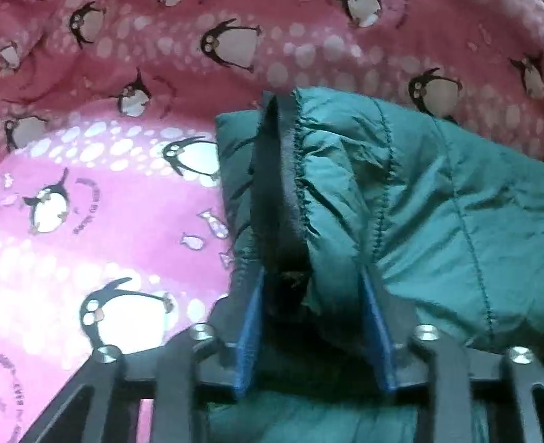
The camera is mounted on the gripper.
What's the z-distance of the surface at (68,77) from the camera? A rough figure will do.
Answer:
I'd estimate 10 inches.
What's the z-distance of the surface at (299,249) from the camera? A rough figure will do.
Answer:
I'd estimate 4 inches.
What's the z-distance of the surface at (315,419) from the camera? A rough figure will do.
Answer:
I'd estimate 4 inches.
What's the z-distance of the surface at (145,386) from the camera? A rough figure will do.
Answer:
I'd estimate 3 inches.
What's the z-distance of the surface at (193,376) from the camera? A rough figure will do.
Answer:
I'd estimate 3 inches.
